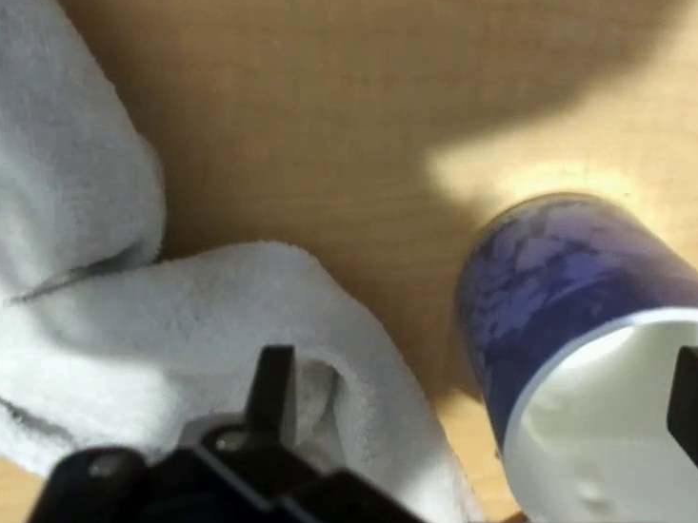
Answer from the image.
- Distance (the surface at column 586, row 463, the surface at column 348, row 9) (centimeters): 17
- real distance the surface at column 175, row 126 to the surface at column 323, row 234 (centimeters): 6
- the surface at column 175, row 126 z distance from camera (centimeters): 24
